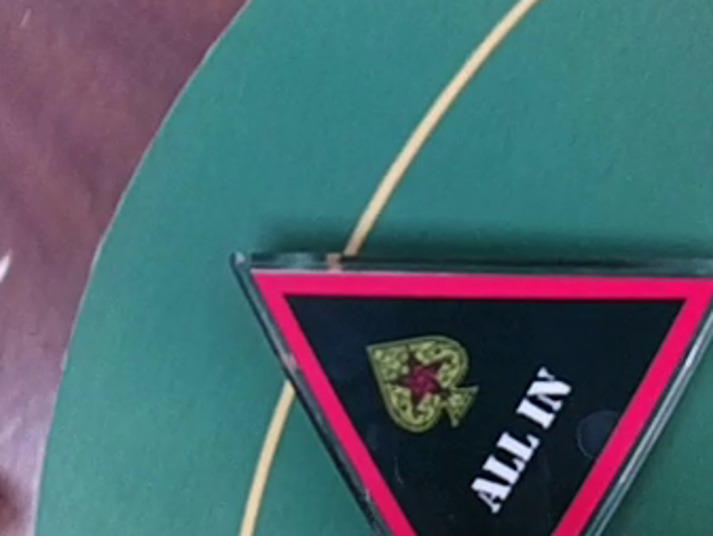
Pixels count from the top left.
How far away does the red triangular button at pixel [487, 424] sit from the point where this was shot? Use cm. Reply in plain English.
Looking through the camera, the red triangular button at pixel [487, 424] is about 8.7 cm away.
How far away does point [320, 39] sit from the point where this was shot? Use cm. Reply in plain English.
Looking through the camera, point [320, 39] is about 10.7 cm away.
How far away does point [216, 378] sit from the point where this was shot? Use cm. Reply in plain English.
Looking through the camera, point [216, 378] is about 10.3 cm away.
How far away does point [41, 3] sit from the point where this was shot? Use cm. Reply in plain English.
Looking through the camera, point [41, 3] is about 11.9 cm away.
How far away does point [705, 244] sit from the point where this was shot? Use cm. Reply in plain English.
Looking through the camera, point [705, 244] is about 9.4 cm away.
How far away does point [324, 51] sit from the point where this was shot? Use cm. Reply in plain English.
Looking through the camera, point [324, 51] is about 10.6 cm away.
